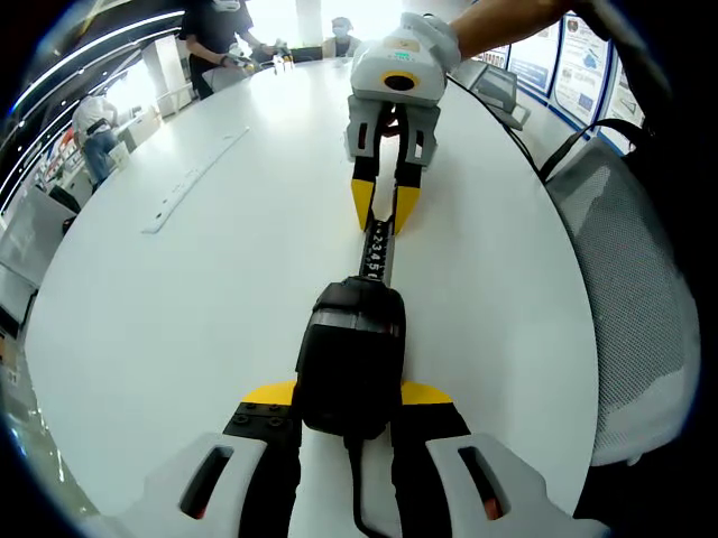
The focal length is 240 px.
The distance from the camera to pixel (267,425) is 0.069 meters.
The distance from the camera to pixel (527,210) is 0.261 meters.
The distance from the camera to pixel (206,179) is 0.305 meters.
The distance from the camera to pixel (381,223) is 0.230 meters.
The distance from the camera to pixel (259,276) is 0.208 meters.
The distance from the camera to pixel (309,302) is 0.194 meters.
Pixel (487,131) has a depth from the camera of 0.403 meters.
